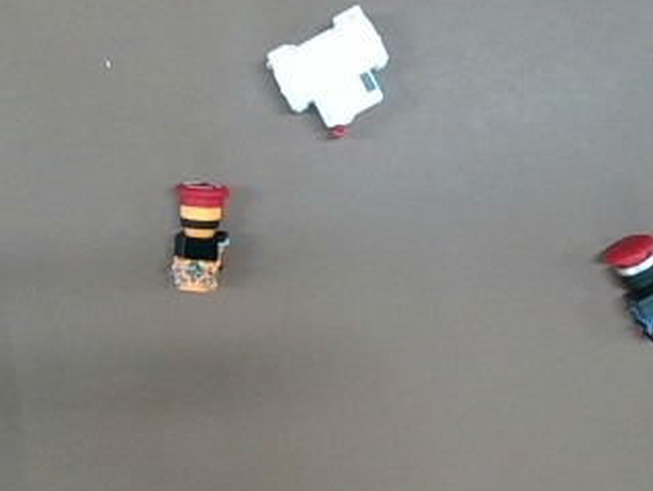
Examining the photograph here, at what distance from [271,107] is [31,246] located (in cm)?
21.0

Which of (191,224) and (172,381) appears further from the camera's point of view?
(172,381)

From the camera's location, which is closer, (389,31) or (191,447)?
(389,31)

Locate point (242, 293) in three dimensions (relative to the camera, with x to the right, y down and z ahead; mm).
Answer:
(-64, 36, 603)

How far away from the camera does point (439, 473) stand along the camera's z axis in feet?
2.026

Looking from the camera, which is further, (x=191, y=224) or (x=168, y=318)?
(x=168, y=318)

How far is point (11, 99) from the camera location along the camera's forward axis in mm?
588

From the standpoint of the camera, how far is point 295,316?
605mm

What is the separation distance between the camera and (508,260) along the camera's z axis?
0.598 metres

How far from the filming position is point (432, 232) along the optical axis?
59.6 cm

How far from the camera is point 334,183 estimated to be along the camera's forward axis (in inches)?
23.35

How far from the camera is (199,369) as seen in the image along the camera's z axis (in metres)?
0.610

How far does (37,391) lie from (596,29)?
50.3 centimetres

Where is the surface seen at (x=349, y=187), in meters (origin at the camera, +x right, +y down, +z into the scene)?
(0.017, -0.044, 0.593)

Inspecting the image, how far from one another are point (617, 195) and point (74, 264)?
0.412 meters

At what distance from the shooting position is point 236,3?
1.898 ft

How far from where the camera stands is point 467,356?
60.6 cm

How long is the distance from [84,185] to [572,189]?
365 millimetres

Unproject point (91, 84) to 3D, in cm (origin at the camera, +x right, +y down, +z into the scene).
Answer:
(-17.4, -11.9, 58.6)

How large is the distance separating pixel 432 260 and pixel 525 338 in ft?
0.305

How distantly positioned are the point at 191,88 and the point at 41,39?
4.56 inches
